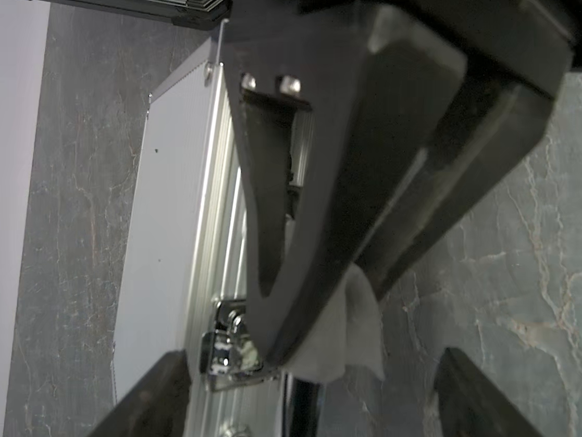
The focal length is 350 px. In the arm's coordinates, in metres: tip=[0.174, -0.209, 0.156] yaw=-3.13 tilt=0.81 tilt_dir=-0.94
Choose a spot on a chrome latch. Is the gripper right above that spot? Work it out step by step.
Chrome latch: pixel (227, 350)
Spot straight below the gripper: (305, 370)
Gap right in the image ≈ -0.026 m
Gap up in the image ≈ 0.002 m
Image right, in the arm's axes = (cos(yaw), sin(yaw)) = (cos(-3.13), sin(-3.13)) = (-1.000, -0.012)
Image up, in the arm's axes = (-sin(yaw), cos(yaw)) = (0.012, -1.000)
Move = gap right × image right + gap up × image up = -0.026 × (-1.000, -0.012) + 0.002 × (0.012, -1.000) = (0.026, -0.002) m
Target = tip + move = (0.174, -0.209) + (0.026, -0.002) = (0.200, -0.211) m
Distance to move = √(0.026² + (-0.002)²) = 0.026 m
Lined up (within 0.02 m)? 0.026 ≥ 0.02, so no
